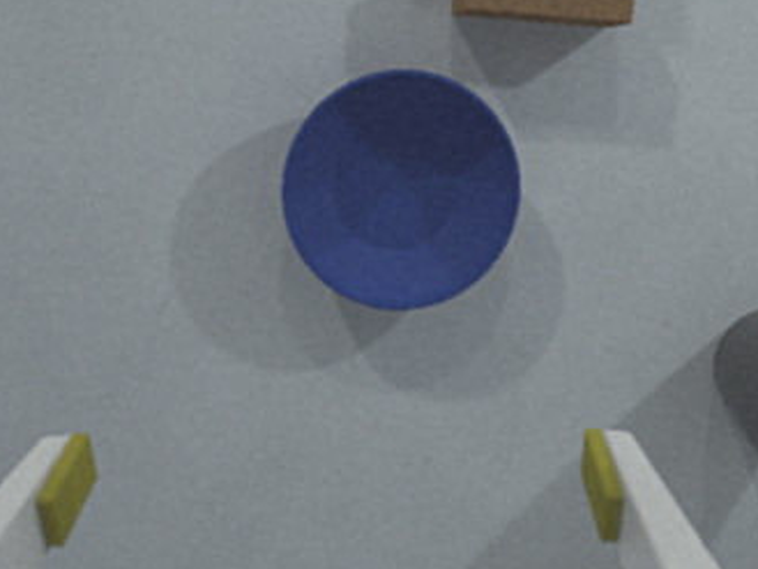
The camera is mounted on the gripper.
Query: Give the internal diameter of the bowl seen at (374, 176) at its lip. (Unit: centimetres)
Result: roughly 11 cm
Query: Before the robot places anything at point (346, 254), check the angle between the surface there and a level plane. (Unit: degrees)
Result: roughly 31 deg
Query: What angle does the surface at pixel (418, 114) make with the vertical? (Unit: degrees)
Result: roughly 64 deg
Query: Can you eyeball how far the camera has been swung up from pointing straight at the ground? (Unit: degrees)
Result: roughly 15 deg
